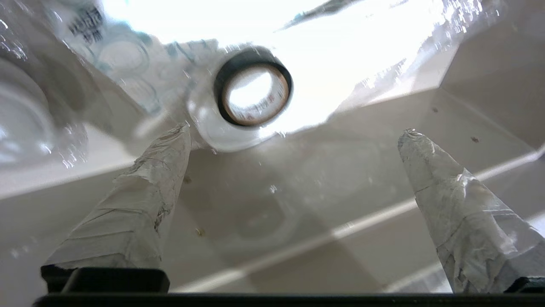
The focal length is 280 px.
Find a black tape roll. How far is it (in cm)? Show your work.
Position in the image: (256, 56)
Edges: (219, 112), (283, 65)
Size in the image = sqrt((283 - 219)^2 + (112 - 65)^2) = 79 px
Real size ≈ 6.2 cm
Depth = focal length * real size / size in the image = 280 * 6.2 / 79 = 22.0 cm
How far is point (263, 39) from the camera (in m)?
0.210
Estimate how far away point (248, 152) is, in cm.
31.7
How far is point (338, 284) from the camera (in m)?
0.219
